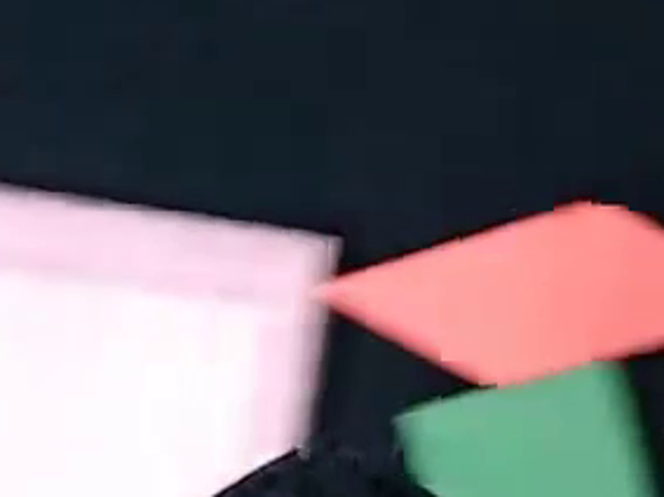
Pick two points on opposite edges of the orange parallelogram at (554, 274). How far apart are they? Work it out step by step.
True span ≈ 2.6 cm
Endpoints: (539, 214), (576, 364)
Apparent span = √((576 − 539)² + (364 − 214)²) = 154 px
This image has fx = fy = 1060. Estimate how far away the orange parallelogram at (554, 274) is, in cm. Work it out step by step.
Depth = focal length × true span / apparent span = 1060 × 2.6 / 154 = 17.9 cm
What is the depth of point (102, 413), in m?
0.187
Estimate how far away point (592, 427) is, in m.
0.178
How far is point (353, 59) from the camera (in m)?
0.176
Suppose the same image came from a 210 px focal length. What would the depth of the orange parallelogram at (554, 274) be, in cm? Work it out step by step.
Depth = focal length × true span / apparent span = 210 × 2.6 / 154 = 3.5 cm
